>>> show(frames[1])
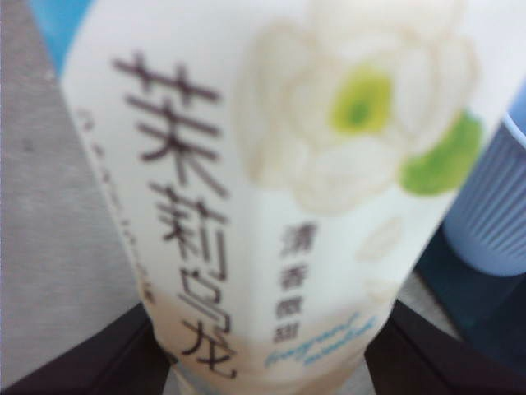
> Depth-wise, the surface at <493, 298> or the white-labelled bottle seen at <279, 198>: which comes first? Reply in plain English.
For the surface at <493, 298> versus the white-labelled bottle seen at <279, 198>, closer to the camera is the white-labelled bottle seen at <279, 198>.
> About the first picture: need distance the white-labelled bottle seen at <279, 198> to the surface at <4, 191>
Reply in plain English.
The vector from the white-labelled bottle seen at <279, 198> to the surface at <4, 191> has a length of 12.5 in.
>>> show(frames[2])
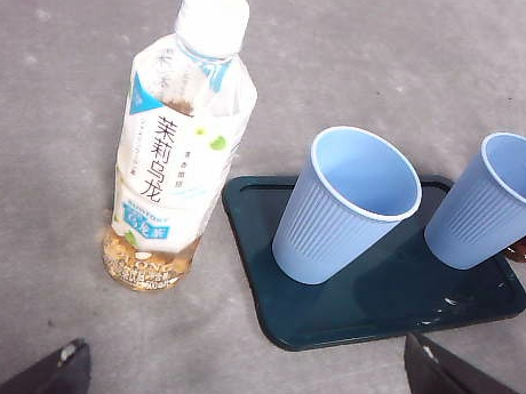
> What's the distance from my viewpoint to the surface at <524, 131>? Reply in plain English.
Looking through the camera, the surface at <524, 131> is about 26.7 in away.
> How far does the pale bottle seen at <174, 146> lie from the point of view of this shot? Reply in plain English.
From the look of it, the pale bottle seen at <174, 146> is 10.0 in from the camera.
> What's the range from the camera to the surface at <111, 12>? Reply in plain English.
The photo places the surface at <111, 12> at a depth of 21.4 in.
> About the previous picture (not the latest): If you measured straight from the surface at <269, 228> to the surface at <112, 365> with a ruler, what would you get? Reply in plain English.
The 3D distance between the surface at <269, 228> and the surface at <112, 365> comes to 2.0 in.
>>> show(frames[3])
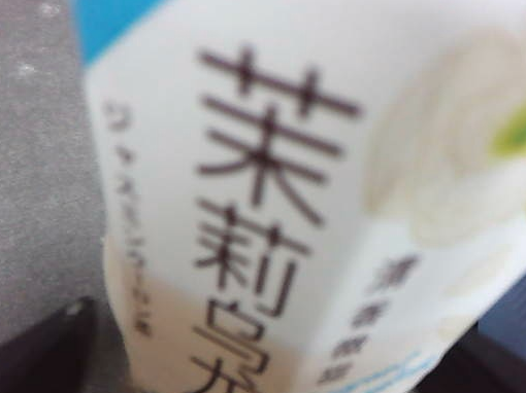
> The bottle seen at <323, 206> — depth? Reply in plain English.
The distance between the lens and the bottle seen at <323, 206> is 1.7 in.
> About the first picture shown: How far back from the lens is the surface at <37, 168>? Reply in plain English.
Measured from the camera, the surface at <37, 168> is 11.7 in away.
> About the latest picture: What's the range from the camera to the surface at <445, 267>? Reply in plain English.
From the lens, the surface at <445, 267> is about 1.9 in away.
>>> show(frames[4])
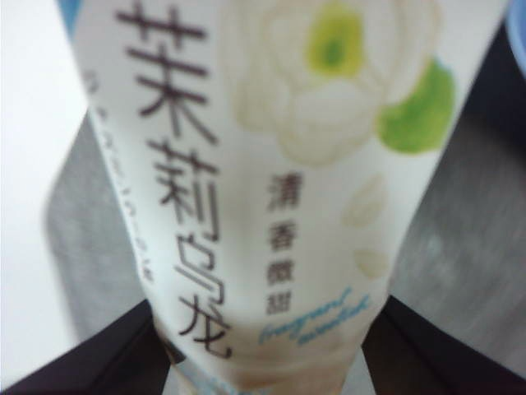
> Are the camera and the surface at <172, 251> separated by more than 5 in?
no
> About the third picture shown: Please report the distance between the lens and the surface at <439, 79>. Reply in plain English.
Looking through the camera, the surface at <439, 79> is about 1.6 in away.
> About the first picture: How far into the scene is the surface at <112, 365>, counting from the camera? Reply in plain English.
From where the picture was taken, the surface at <112, 365> is about 3.0 in away.
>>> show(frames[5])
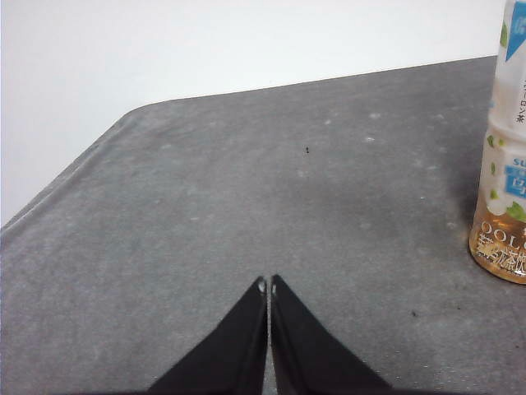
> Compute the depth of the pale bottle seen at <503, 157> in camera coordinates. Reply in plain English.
In camera coordinates, the pale bottle seen at <503, 157> has a depth of 7.8 in.
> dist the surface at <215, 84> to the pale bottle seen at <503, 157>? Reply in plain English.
The real-world distance between the surface at <215, 84> and the pale bottle seen at <503, 157> is approximately 22.0 in.
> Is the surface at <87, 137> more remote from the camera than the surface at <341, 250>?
yes
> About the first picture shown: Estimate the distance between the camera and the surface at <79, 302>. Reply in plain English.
The depth of the surface at <79, 302> is 9.3 in.
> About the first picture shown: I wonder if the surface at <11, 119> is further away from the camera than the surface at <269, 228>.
yes
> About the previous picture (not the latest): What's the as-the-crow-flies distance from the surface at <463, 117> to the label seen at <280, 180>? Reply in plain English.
The straight-line distance between the surface at <463, 117> and the label seen at <280, 180> is 9.1 in.
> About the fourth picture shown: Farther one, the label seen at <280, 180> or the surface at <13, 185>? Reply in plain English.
In terms of distance to the camera, between the label seen at <280, 180> and the surface at <13, 185> the larger belongs to the surface at <13, 185>.
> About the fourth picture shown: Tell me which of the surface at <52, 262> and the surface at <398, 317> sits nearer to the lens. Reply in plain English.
The surface at <52, 262> and the surface at <398, 317> differ in depth, and the closer of them is the surface at <398, 317>.
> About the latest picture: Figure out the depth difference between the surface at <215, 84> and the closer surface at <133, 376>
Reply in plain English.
Along the optical axis, the surface at <215, 84> is offset behind the surface at <133, 376> by 17.3 in.
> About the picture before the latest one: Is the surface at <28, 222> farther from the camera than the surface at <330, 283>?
yes
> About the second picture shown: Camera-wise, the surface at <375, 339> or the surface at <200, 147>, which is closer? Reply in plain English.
Of the surface at <375, 339> and the surface at <200, 147>, the one in front from the camera's view is the surface at <200, 147>.
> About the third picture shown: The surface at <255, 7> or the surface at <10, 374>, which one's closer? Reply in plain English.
Between the surface at <255, 7> and the surface at <10, 374>, the nearer to the camera turns out to be the surface at <255, 7>.
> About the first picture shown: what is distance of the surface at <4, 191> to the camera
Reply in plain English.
The surface at <4, 191> has a depth from the camera of 11.3 in.
